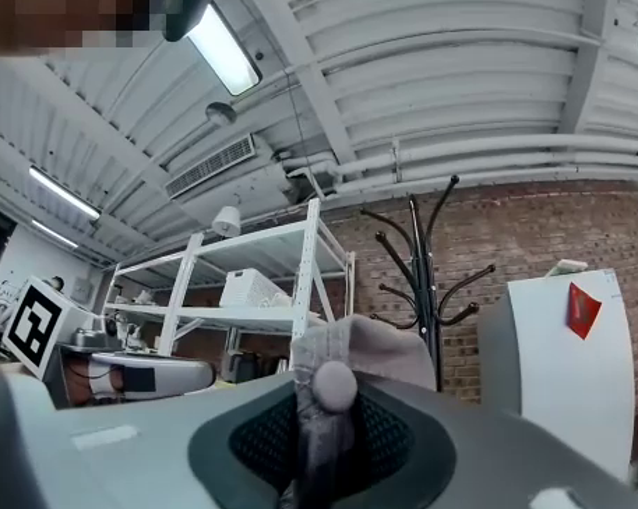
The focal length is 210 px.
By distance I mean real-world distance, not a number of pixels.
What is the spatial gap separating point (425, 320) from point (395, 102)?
1553mm

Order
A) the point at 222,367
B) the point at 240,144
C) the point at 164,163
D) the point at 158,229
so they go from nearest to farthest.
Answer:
1. the point at 222,367
2. the point at 240,144
3. the point at 164,163
4. the point at 158,229

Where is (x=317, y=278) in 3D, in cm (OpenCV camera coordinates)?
(-0.7, 10.7, 94.9)

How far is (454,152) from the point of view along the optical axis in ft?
3.812

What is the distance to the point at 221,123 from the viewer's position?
1.137 m

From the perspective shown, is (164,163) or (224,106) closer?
(224,106)

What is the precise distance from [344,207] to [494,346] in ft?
5.018

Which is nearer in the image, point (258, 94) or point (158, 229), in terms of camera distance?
point (258, 94)

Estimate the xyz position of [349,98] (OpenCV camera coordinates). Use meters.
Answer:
(0.209, -1.135, 1.337)

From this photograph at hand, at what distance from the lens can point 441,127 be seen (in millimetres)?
1389

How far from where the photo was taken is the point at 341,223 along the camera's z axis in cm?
178.3

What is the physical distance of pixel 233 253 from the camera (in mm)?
1327

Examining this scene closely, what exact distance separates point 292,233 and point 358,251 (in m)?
0.703

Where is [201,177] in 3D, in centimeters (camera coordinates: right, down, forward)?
(-105.2, -69.6, 173.0)

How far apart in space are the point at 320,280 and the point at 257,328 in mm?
798

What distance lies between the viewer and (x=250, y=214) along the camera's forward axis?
81.95 inches

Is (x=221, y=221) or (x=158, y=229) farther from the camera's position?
(x=158, y=229)

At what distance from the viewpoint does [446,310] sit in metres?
1.128

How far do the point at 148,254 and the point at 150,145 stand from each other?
2.255 m

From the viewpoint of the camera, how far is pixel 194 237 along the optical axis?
4.713 ft

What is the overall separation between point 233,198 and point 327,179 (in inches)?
35.03

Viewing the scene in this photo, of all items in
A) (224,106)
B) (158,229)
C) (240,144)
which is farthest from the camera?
(158,229)

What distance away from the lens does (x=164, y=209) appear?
2.715 m
